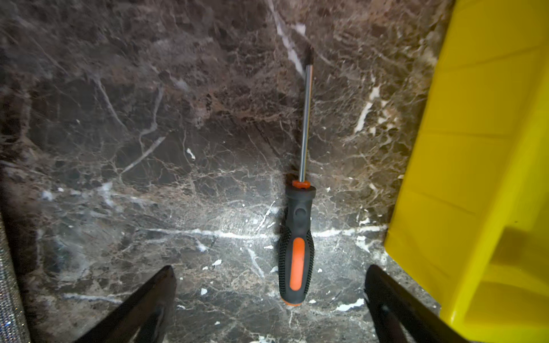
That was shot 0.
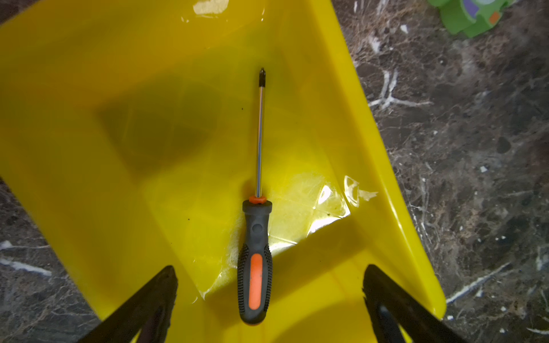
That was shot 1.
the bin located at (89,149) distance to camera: 5.2 in
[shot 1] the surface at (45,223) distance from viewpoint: 3.7 in
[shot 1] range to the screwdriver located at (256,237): 5.7 in
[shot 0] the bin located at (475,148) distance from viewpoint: 4.7 in
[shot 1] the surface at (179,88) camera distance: 6.1 in
